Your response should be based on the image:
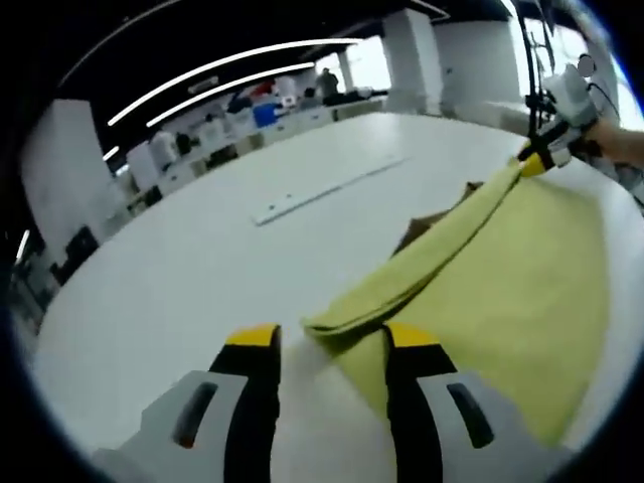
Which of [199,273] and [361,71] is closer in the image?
[199,273]

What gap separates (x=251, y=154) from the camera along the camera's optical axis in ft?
2.391

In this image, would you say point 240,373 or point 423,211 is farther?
point 423,211

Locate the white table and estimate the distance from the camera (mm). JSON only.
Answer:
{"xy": [191, 262], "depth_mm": 241}

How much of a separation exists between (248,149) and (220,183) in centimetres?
386.9

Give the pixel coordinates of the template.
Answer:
[428, 223]

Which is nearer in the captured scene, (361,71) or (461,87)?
(461,87)

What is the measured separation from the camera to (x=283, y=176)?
405mm

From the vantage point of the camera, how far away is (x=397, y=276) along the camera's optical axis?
0.449ft

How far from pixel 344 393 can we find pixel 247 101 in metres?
6.005

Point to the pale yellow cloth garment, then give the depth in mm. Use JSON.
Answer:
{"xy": [502, 302], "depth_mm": 106}

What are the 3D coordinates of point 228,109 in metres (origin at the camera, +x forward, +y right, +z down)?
(4.432, -2.653, -3.350)

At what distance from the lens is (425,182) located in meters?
0.266

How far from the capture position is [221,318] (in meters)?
0.160

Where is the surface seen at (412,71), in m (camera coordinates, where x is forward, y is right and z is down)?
(2.968, 1.578, -3.162)

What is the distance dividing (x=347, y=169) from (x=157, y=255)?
375mm

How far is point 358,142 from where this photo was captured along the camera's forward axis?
497 mm

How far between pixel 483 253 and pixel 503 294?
4.2cm

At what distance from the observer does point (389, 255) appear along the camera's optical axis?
0.584 feet

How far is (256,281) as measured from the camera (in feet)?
0.620
